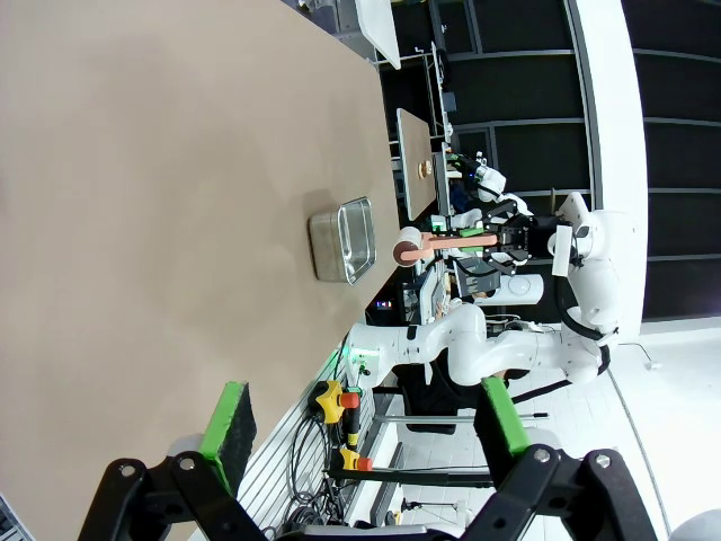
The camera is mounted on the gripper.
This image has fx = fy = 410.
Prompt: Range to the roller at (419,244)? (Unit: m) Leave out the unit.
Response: 0.6

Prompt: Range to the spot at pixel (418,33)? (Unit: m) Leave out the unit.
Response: 4.3

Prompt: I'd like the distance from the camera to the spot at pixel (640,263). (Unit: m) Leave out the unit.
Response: 3.8

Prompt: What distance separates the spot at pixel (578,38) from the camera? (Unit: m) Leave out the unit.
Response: 3.4

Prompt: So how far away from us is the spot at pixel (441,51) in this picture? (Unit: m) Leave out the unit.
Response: 4.2

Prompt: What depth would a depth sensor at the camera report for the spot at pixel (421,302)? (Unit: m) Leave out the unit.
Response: 2.3

